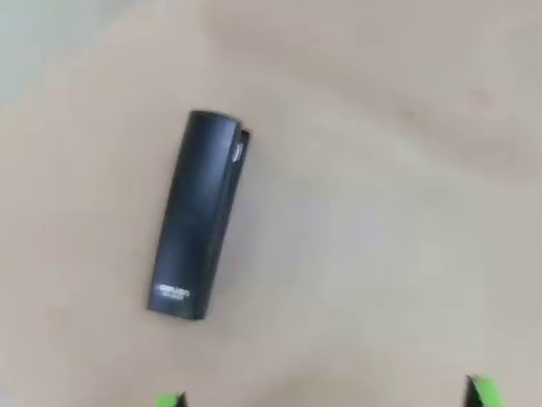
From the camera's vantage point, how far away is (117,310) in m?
0.297

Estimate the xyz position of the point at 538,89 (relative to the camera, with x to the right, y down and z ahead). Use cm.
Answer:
(19.6, -8.8, 32.6)

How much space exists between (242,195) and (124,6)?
1.204 meters

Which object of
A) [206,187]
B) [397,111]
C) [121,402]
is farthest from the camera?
[397,111]

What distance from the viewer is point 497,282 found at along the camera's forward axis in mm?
305

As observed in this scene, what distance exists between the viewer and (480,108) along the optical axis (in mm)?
322

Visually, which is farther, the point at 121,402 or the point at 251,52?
the point at 251,52

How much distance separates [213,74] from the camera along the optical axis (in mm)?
322

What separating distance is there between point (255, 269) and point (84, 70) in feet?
0.595

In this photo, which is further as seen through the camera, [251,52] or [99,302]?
[251,52]

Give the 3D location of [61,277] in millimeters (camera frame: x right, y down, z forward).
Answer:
(-136, 46, 300)

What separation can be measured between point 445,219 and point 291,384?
14.4 centimetres

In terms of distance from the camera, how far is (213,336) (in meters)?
0.296

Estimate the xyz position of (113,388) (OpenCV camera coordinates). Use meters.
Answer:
(-0.101, 0.115, 0.289)

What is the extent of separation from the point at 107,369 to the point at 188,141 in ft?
0.500

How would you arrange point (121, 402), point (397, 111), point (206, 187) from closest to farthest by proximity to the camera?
point (206, 187) < point (121, 402) < point (397, 111)

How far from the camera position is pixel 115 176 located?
31.1 centimetres

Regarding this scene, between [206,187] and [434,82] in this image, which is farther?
[434,82]

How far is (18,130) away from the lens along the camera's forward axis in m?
0.316

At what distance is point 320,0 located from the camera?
1.090ft

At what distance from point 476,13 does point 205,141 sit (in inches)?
9.08

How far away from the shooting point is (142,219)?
1.006 ft

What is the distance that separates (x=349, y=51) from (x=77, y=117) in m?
0.188
